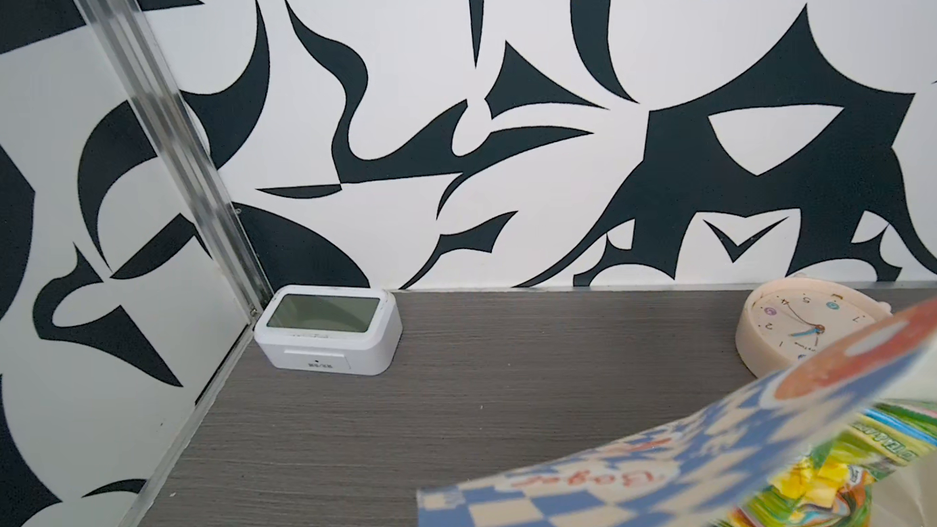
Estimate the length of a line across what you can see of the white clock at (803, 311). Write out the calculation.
Actual span ≈ 12.9 cm
Opposite edges: (736, 346), (850, 288)
Apparent span = √((850 - 736)² + (346 - 288)²) = 128 px
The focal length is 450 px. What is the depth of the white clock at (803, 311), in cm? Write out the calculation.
Distance from the camera = focal length × actual span / apparent span = 450 × 12.9 / 128 = 45.4 cm
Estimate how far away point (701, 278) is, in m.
0.54
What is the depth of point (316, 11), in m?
0.41
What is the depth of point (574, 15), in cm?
39.8
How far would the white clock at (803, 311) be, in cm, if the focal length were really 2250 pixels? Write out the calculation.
Distance from the camera = focal length × actual span / apparent span = 2250 × 12.9 / 128 = 226.8 cm
